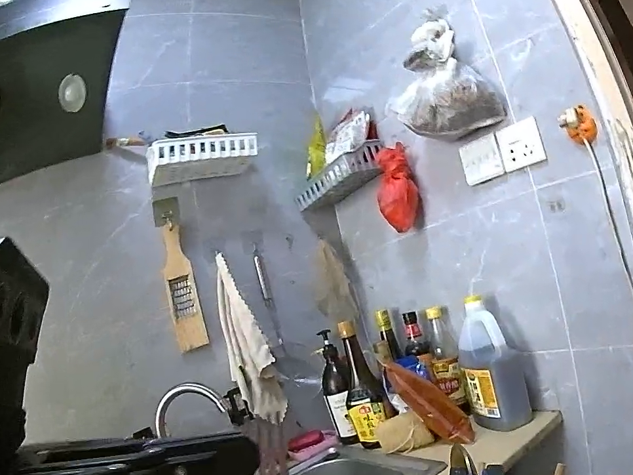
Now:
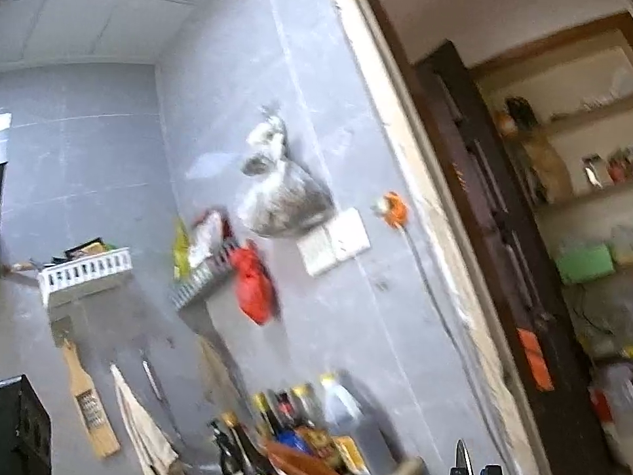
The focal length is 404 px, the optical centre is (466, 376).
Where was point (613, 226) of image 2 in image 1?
out of view
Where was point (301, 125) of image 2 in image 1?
[473, 30]
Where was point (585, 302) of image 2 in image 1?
out of view
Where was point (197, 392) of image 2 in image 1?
[310, 299]
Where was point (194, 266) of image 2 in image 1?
[331, 161]
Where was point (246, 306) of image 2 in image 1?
[387, 209]
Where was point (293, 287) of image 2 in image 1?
[445, 197]
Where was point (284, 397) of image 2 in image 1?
[412, 317]
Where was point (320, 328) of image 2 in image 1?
[470, 245]
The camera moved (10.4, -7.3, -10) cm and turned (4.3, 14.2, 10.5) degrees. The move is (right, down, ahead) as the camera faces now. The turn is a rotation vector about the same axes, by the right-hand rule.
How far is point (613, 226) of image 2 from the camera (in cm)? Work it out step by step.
In image 1: out of view, so can't triangulate
Estimated depth ≈ 177.0 cm
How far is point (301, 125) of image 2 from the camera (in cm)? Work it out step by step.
In image 1: (473, 30)
Lens distortion: too large to triangulate
Estimated depth ≈ 69.6 cm
